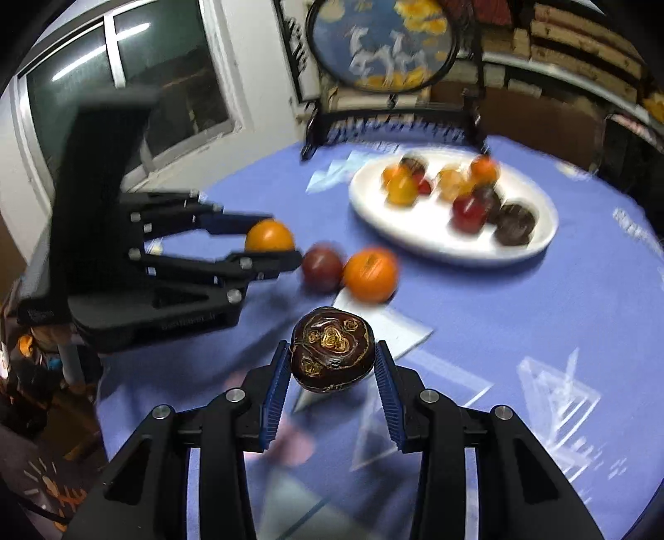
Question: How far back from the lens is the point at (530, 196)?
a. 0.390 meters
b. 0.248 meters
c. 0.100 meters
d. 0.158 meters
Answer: b

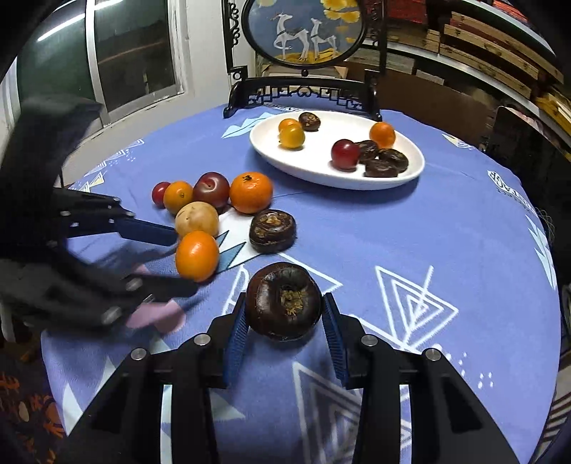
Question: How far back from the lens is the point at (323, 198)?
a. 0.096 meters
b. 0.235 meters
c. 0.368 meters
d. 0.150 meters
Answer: b

